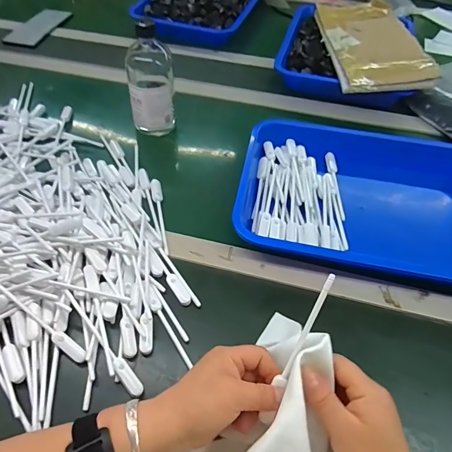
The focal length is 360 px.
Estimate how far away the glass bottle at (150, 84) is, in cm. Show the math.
Opposite edges: (144, 18), (154, 135)
True span ≈ 19.3 cm
Apparent span = √((154 - 144)² + (135 - 18)²) = 117 px
Distance = focal length · true span / apparent span = 360 · 19.3 / 117 = 59.4 cm
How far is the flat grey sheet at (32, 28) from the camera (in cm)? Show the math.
Opposite edges: (2, 41), (72, 14)
True span ≈ 18.0 cm
Apparent span = √((72 - 2)² + (41 - 14)²) = 75 px
Distance = focal length · true span / apparent span = 360 · 18.0 / 75 = 86.4 cm
